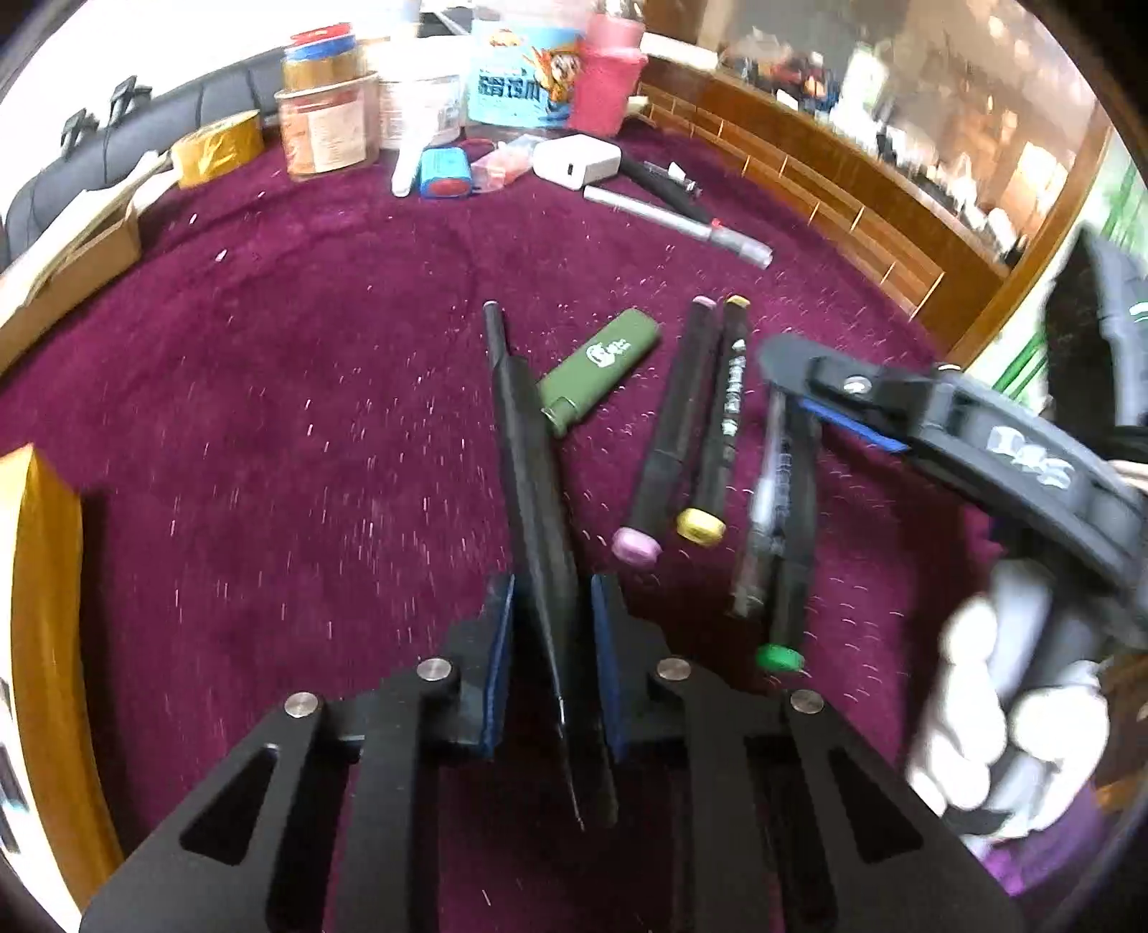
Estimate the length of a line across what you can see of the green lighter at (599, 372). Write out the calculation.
Physical size ≈ 2.1 cm
Endpoints: (578, 349), (614, 388)
Size in the image = √((614 − 578)² + (388 − 349)²) = 53 px
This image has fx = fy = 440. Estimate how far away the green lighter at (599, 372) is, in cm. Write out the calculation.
Depth = focal length × physical size ÷ size in the image = 440 × 2.1 ÷ 53 = 17.4 cm
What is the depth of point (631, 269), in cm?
23.6
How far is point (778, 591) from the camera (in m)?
0.137
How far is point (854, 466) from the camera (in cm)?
18.7
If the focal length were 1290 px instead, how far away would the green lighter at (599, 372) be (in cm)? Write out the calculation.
Depth = focal length × physical size ÷ size in the image = 1290 × 2.1 ÷ 53 = 51.1 cm
